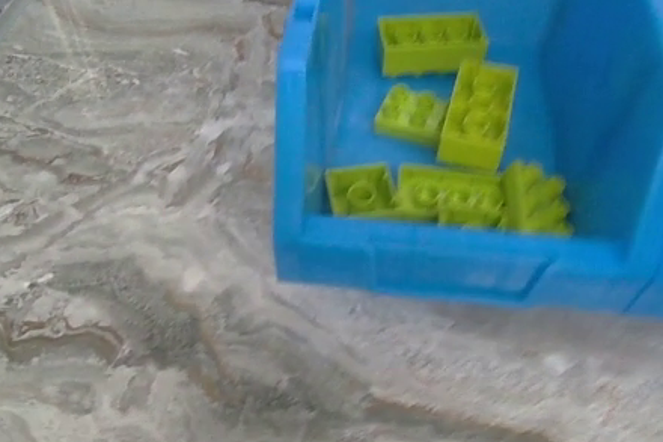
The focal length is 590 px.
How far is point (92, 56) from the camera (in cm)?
38.6
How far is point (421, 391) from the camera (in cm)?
26.3
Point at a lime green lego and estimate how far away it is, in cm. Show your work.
Position in the image: (433, 42)
Edges: (381, 47), (488, 40)
Span in the image = √((488 - 381)² + (47 - 40)²) = 107 px
Real span ≈ 6.6 cm
Depth = focal length · real span / span in the image = 590 · 6.6 / 107 = 36.4 cm
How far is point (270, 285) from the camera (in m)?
0.29
